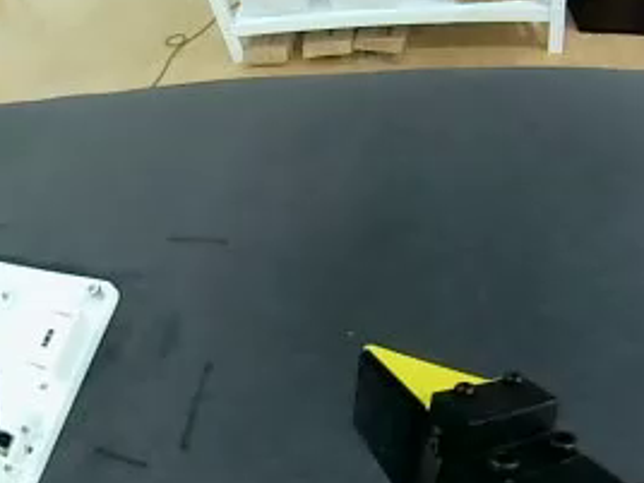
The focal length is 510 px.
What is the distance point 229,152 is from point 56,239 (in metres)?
0.16

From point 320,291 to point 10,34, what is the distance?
2.73 meters

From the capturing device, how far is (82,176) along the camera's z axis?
0.42m

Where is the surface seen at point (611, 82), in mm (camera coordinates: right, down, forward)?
(254, -120, 367)

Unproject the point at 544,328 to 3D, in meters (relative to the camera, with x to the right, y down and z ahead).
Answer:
(0.131, 0.052, 0.275)

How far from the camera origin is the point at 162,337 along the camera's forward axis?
1.030 ft

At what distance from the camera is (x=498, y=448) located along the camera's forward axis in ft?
0.25

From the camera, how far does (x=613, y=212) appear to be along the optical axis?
0.30 meters

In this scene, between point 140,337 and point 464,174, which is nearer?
point 140,337

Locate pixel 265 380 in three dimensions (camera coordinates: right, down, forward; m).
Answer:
(-0.030, 0.081, 0.288)

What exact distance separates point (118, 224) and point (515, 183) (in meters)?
0.30

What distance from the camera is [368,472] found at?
0.25 m

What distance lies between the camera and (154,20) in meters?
1.91

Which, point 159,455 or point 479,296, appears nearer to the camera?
point 159,455

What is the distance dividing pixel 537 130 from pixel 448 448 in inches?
13.01

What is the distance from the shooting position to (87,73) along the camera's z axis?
1774 millimetres

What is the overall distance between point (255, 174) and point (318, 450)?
21.2 cm

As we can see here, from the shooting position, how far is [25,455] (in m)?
0.26

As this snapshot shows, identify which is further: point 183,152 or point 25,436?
point 183,152

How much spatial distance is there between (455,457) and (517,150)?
12.31 inches

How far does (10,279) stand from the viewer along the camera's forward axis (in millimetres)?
359

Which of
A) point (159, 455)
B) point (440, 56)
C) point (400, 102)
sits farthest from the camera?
point (440, 56)

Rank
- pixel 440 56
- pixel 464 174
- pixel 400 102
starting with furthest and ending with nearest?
pixel 440 56, pixel 400 102, pixel 464 174
